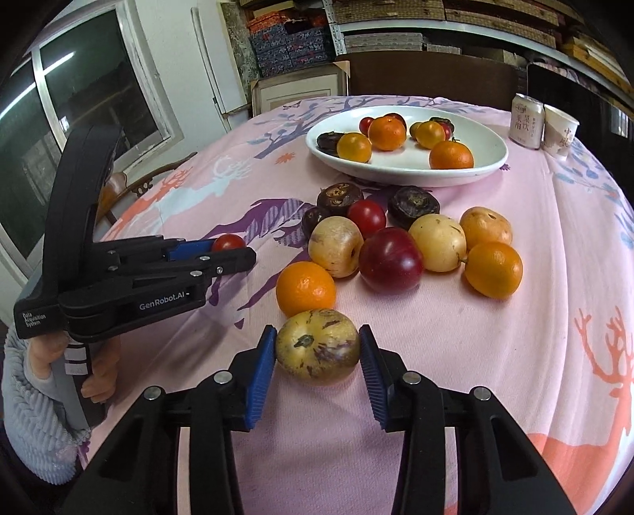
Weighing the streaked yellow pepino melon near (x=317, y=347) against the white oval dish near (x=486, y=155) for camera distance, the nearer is the streaked yellow pepino melon.
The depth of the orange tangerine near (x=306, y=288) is 13.5 cm.
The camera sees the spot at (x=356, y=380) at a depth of 12.1 cm.
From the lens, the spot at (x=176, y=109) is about 93.0 cm away.
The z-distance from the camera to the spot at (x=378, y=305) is 14.9 cm.
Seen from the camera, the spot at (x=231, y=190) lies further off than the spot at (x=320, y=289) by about 15.7 cm.
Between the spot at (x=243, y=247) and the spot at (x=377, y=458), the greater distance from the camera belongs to the spot at (x=243, y=247).
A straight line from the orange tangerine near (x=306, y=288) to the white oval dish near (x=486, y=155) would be 26.9 cm long.
